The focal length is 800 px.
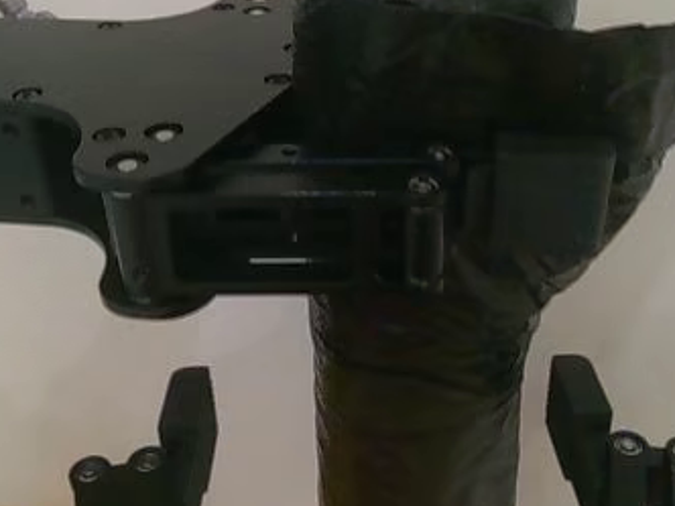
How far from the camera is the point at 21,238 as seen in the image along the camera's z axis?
1.457ft

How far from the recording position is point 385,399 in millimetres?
155

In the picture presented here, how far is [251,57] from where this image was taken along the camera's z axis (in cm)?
14.9

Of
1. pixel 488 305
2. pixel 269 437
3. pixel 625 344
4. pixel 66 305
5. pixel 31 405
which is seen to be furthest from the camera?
pixel 31 405

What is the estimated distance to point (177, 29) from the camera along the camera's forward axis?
16.5 cm

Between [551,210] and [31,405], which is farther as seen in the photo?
[31,405]

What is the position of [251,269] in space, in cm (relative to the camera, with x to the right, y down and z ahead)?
(-1.3, 0.2, 12.3)

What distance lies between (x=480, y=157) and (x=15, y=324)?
1.343 ft

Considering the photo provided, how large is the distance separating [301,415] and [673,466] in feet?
0.595

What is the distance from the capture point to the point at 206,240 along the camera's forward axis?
0.394 feet

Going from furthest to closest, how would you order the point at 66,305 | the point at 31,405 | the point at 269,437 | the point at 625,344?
1. the point at 31,405
2. the point at 66,305
3. the point at 269,437
4. the point at 625,344

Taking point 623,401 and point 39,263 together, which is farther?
point 39,263

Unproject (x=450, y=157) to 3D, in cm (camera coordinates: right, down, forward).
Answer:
(1.7, -1.4, 11.9)

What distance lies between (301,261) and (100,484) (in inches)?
2.33

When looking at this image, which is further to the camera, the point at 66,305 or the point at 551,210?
the point at 66,305

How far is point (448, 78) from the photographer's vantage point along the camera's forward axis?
115 millimetres

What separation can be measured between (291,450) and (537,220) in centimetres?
21.4

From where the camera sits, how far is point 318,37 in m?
0.122

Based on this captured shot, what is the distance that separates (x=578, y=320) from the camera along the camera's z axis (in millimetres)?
228

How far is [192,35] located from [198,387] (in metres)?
0.072

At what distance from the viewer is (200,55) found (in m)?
0.151

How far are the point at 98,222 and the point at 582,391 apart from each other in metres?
0.100

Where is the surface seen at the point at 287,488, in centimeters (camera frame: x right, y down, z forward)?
(-2.0, 9.3, 32.2)
